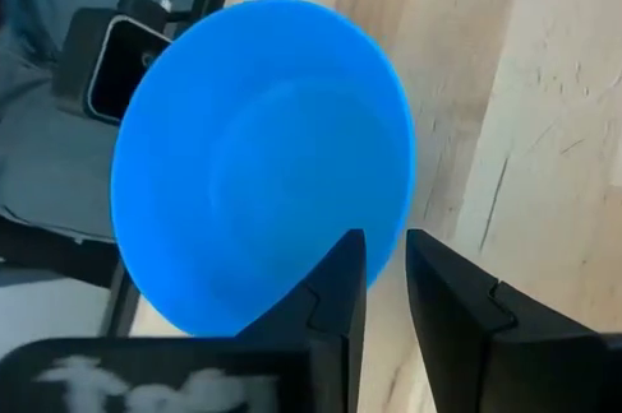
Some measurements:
Operator: How deep is the blue bowl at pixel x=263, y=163 relative to the fingertips, in the gripper's pointing direction? [cm]
Robot: Roughly 4.8cm
Operator: Which direction and how far sideways to align the fingertips with the blue bowl? [cm]
Robot: Left 4.3cm
Operator: Where does the blue bowl lie vertically with respect to the gripper's line of approach, according to the wrist camera? [cm]
Robot: Up 0.9cm
